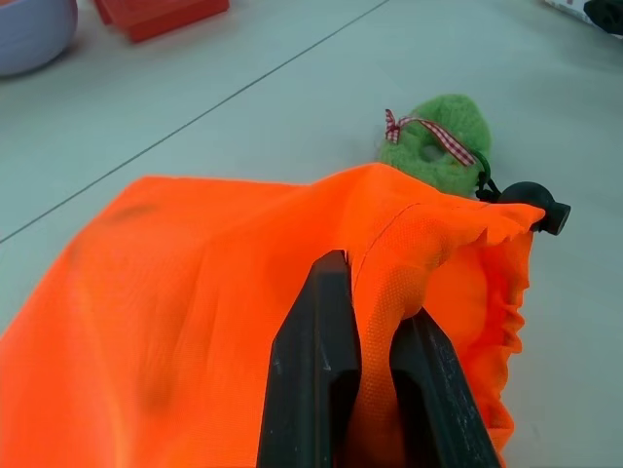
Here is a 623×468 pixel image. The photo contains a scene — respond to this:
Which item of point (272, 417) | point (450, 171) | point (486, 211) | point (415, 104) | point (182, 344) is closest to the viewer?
point (272, 417)

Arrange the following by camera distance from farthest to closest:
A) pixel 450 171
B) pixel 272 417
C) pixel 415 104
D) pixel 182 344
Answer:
pixel 415 104 > pixel 450 171 > pixel 182 344 > pixel 272 417

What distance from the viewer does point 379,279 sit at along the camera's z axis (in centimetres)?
6.9

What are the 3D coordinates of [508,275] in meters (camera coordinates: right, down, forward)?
(0.060, 0.012, 0.115)

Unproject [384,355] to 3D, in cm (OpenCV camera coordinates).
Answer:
(1.2, 2.0, 6.4)

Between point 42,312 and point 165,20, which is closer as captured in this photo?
point 42,312

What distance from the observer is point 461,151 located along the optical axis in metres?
0.204

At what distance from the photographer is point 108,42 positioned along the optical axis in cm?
35.1

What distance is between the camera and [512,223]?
0.093 metres

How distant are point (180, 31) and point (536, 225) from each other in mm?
360

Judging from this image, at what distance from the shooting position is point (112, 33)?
0.362 m

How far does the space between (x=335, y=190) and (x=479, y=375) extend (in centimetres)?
7.2

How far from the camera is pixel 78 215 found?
0.716ft

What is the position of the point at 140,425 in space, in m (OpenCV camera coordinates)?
(-0.056, 0.063, 0.125)

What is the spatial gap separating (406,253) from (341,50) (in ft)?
0.968

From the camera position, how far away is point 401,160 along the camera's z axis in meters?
0.209

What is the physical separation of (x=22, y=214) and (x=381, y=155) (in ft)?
0.691

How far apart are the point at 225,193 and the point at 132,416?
0.317 ft

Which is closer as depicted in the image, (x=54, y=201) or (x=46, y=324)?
(x=46, y=324)

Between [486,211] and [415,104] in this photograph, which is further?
[415,104]

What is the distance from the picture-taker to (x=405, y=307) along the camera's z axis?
0.068 meters

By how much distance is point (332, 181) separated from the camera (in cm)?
12.8

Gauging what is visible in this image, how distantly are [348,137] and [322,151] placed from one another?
0.84 inches
